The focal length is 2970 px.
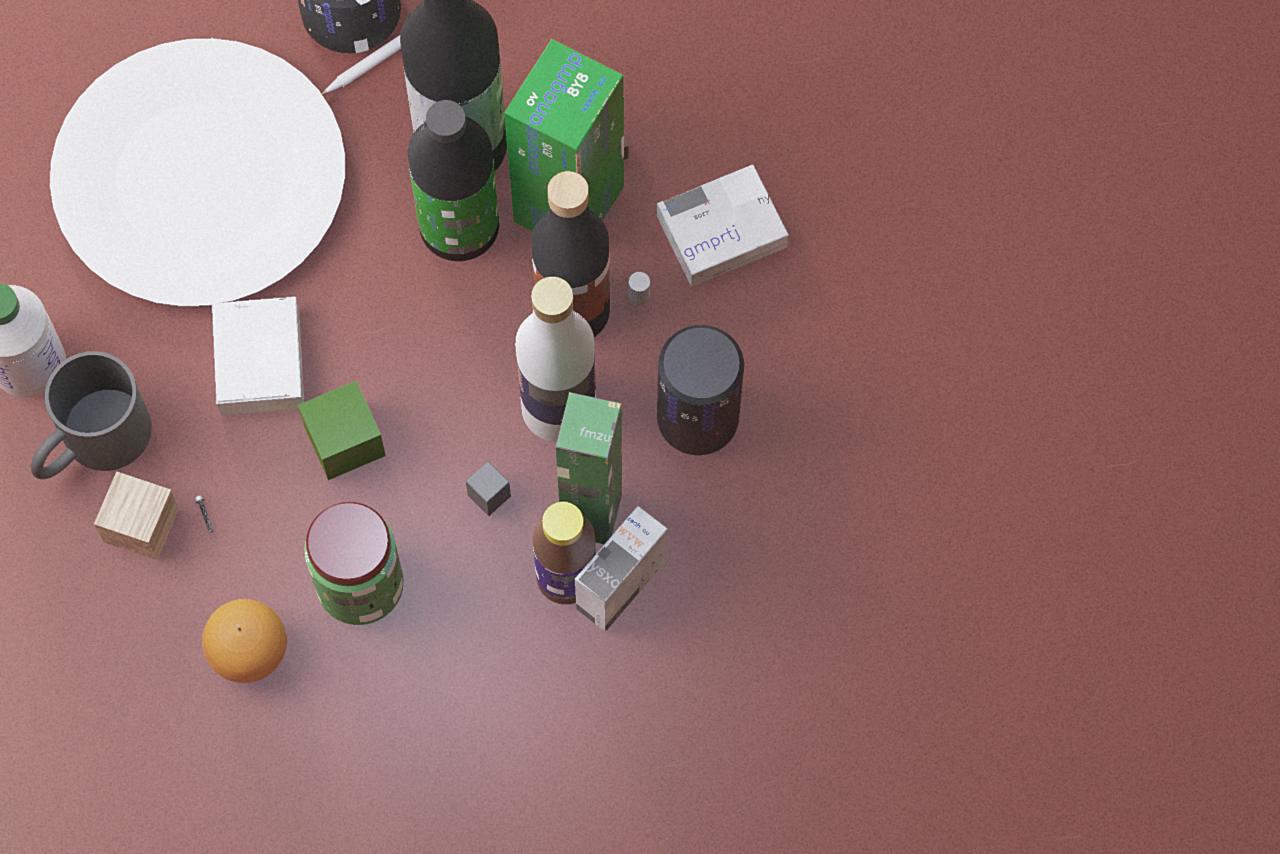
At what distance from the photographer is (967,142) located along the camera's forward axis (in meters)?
2.475

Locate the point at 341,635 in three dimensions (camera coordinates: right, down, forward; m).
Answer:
(-0.234, 0.163, 2.325)

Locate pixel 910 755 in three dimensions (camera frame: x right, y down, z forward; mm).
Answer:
(209, 254, 2293)

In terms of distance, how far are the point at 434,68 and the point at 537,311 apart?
0.230 meters

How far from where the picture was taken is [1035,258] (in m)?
2.439

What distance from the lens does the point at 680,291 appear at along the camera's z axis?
7.963ft

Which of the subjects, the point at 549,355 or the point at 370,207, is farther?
the point at 370,207

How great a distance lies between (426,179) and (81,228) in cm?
31.7

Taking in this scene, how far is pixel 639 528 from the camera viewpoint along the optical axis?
2.270 m

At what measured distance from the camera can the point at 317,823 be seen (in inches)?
89.48

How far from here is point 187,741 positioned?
2295 millimetres

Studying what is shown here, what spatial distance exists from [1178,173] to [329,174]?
2.306 ft

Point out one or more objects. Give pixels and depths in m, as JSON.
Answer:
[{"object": "box", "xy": [565, 132], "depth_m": 2.252}]

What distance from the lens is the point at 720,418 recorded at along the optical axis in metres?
2.305

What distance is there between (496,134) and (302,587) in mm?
399

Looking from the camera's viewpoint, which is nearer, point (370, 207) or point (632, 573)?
point (632, 573)

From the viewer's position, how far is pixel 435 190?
2.311 metres
